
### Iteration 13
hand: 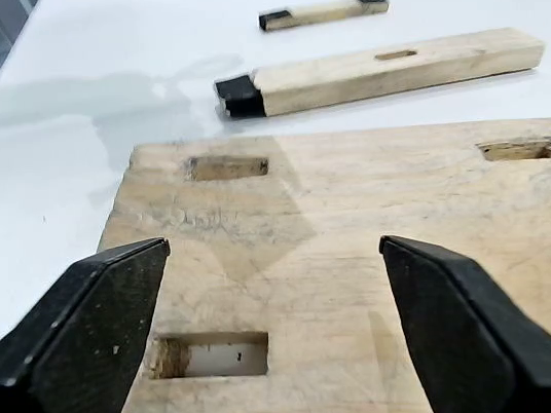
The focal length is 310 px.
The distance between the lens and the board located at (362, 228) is 12.3 centimetres.
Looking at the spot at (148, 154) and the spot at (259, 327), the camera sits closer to the spot at (259, 327).
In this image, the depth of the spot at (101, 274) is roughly 6.6 centimetres.
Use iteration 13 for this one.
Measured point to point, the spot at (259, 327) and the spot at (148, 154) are 11.1 centimetres apart.

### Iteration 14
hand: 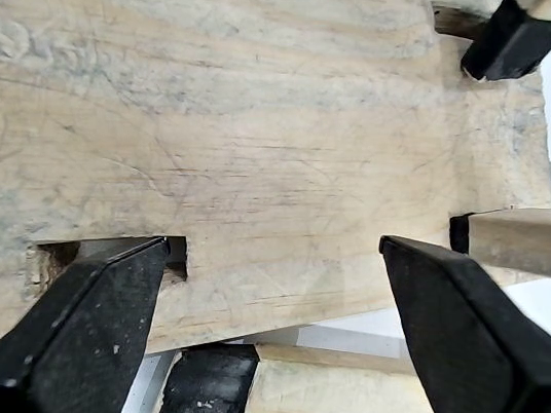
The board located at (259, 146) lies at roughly 10.9 centimetres from the camera.
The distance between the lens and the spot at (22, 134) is 9.0 centimetres.
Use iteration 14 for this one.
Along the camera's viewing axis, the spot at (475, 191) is 13.3 centimetres out.

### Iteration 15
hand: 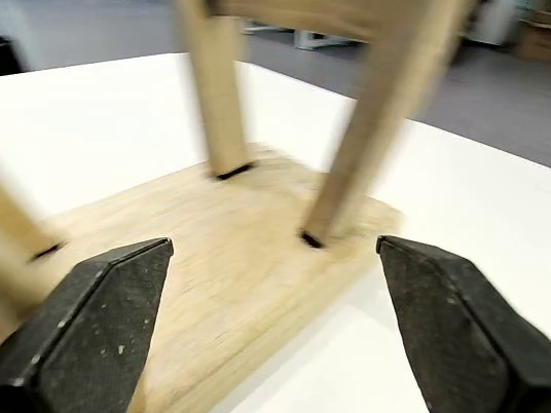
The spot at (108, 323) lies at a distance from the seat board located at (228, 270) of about 10.3 centimetres.
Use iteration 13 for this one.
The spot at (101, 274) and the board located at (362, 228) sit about 9.2 centimetres from each other.
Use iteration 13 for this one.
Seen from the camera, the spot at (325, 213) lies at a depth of 13.1 centimetres.

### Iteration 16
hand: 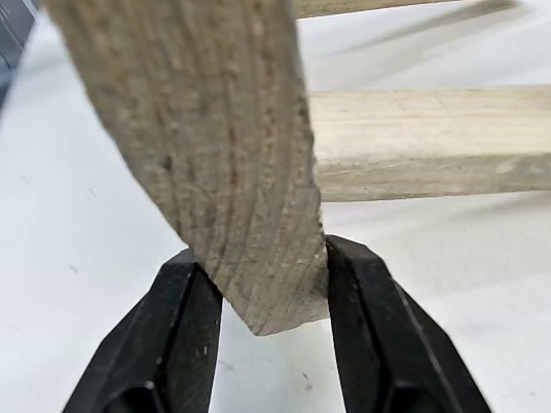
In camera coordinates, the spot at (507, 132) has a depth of 10.8 centimetres.
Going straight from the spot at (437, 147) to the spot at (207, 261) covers 8.7 centimetres.
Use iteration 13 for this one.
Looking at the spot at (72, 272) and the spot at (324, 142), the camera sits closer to the spot at (72, 272).
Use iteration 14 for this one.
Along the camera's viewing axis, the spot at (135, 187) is 9.6 centimetres out.
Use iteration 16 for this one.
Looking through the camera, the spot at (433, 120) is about 11.6 centimetres away.
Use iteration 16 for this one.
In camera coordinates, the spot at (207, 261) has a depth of 6.7 centimetres.
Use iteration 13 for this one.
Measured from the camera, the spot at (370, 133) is 16.4 centimetres away.
